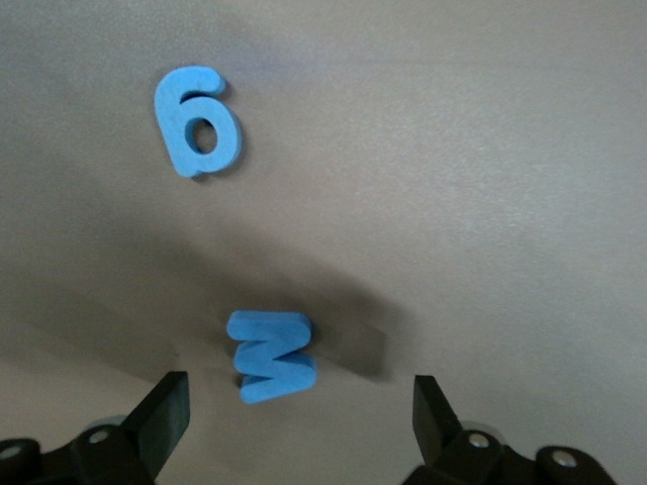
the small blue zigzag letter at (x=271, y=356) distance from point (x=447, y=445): 0.070 meters.
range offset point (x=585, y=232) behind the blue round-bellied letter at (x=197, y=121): 0.023 meters.
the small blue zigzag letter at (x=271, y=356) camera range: 0.151 meters.
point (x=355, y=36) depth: 0.127 meters.
